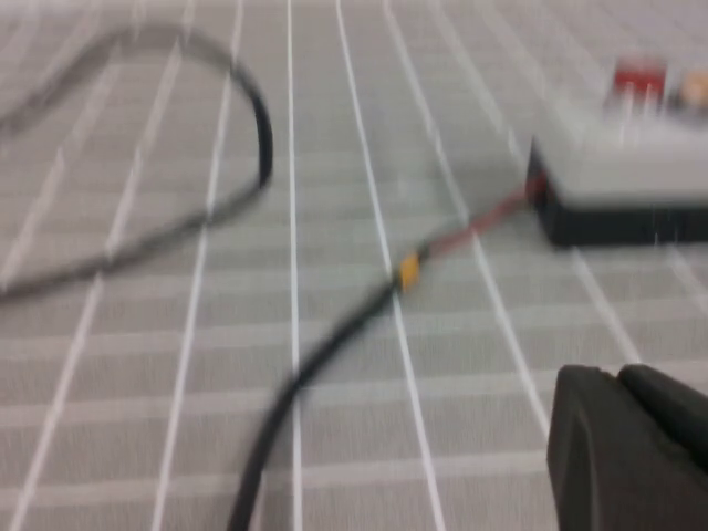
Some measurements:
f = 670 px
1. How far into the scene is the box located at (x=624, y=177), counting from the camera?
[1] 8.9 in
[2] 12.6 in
[2]
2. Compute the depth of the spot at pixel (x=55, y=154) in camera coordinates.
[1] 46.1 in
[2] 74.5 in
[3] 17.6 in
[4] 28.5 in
[3]
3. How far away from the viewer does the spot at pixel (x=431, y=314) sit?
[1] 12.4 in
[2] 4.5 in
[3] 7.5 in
[1]
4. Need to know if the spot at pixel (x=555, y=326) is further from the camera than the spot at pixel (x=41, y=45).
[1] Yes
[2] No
[2]
